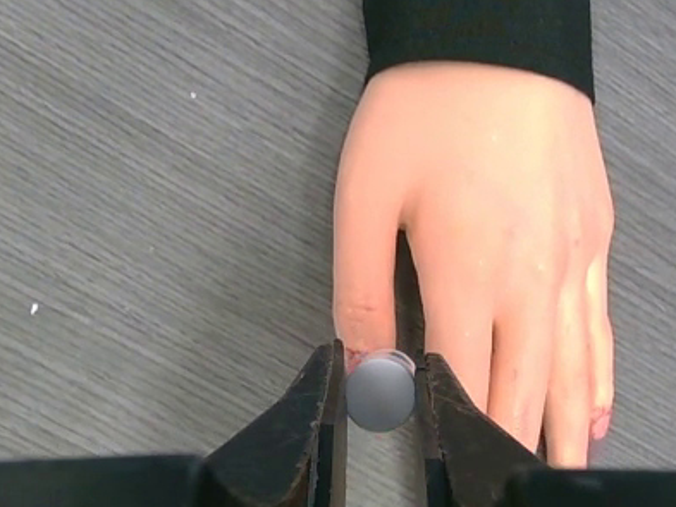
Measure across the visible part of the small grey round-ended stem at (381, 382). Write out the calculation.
Actual size ~ 1.6 cm
Edge pixels: (381, 353), (381, 432)
Apparent size = 432 - 353 = 79 px
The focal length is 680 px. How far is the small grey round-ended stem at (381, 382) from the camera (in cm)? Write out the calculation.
Distance = focal length * actual size / apparent size = 680 * 1.6 / 79 = 13.8 cm
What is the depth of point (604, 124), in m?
0.235
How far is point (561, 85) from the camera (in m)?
0.187
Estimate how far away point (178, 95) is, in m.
0.203
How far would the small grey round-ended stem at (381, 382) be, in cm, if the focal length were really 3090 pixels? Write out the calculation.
Distance = focal length * actual size / apparent size = 3090 * 1.6 / 79 = 62.6 cm
